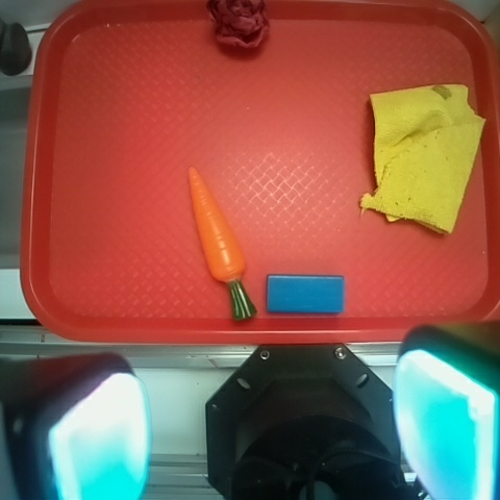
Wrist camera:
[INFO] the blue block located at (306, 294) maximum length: 6.1 centimetres
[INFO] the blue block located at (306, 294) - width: 3.0 centimetres
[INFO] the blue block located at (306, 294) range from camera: 27.2 centimetres
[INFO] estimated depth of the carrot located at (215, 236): 27.3 centimetres
